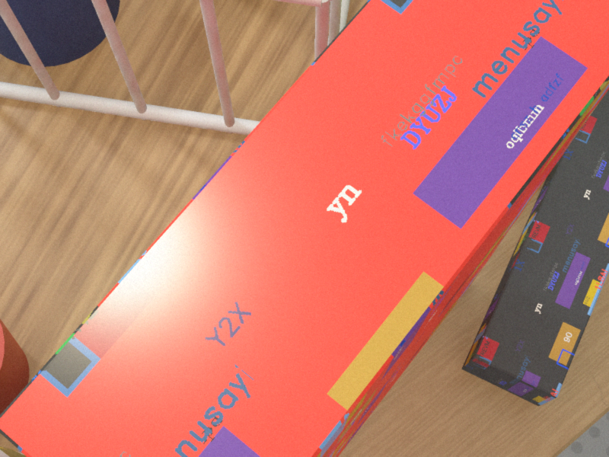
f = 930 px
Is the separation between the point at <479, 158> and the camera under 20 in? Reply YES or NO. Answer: YES
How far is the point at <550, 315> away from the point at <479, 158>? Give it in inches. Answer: 10.6 in
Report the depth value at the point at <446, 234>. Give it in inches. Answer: 8.5 in
